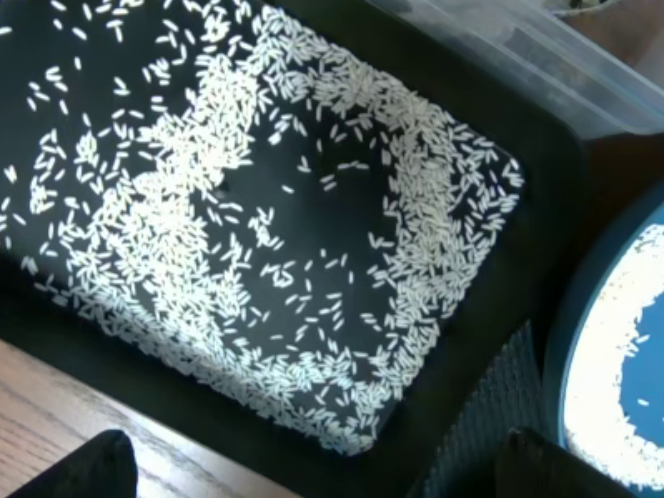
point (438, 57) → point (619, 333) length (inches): 6
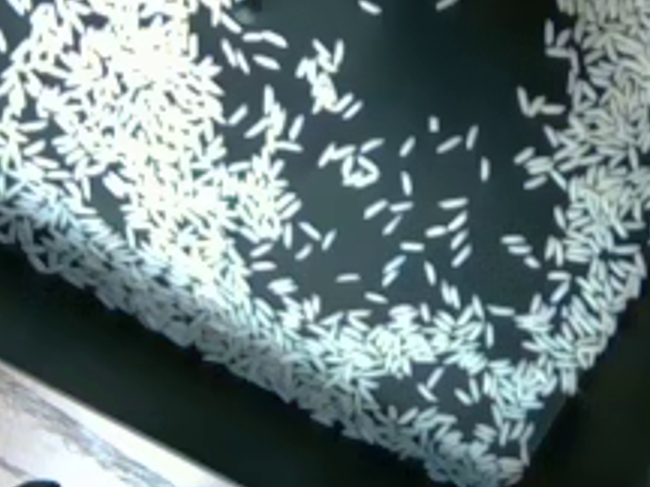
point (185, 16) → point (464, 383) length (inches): 5
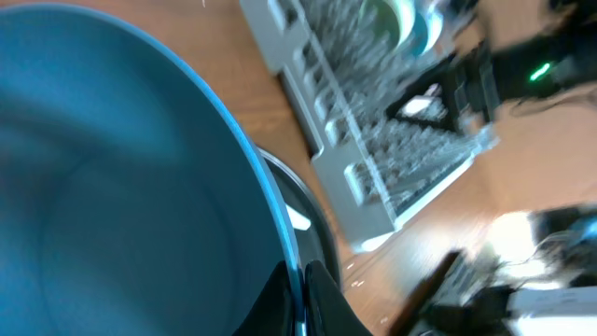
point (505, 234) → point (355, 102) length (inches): 26
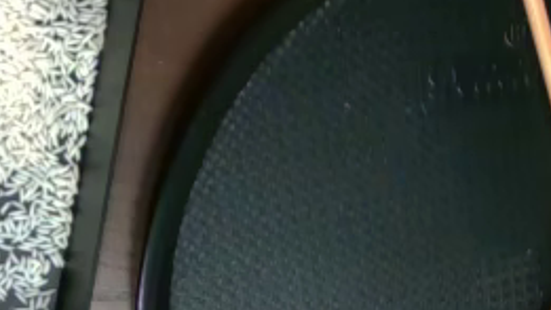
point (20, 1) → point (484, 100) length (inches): 8
